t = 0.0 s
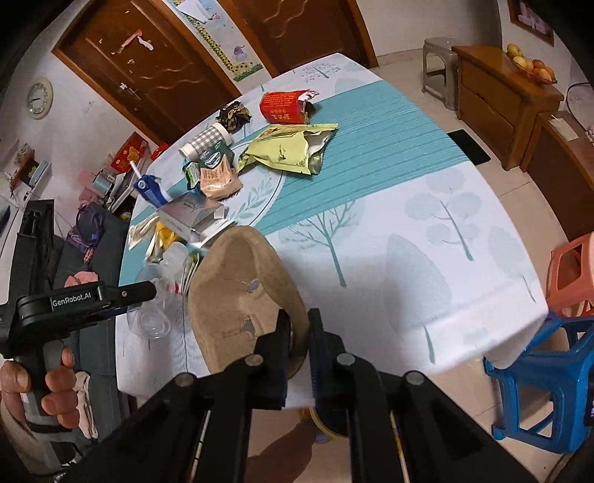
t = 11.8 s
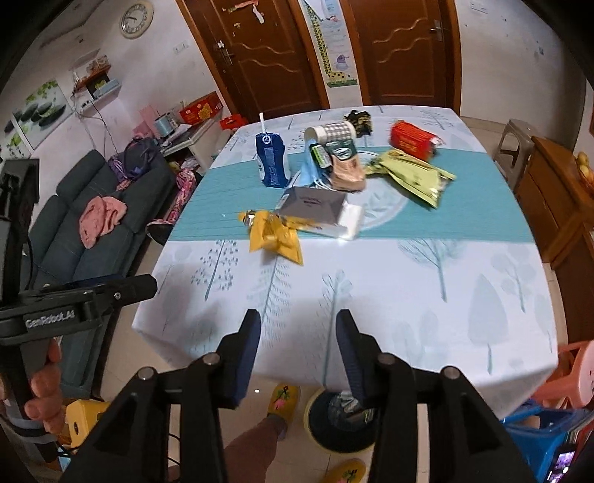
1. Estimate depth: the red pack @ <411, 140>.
334 mm
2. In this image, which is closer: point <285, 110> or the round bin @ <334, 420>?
the round bin @ <334, 420>
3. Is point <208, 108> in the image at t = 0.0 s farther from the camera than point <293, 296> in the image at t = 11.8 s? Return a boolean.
true
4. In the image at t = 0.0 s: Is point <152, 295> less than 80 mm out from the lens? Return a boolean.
false
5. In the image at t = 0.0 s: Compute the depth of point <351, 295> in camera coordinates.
194 mm
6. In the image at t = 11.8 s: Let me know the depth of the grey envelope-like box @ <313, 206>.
310 mm
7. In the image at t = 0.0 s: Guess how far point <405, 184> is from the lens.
209 mm
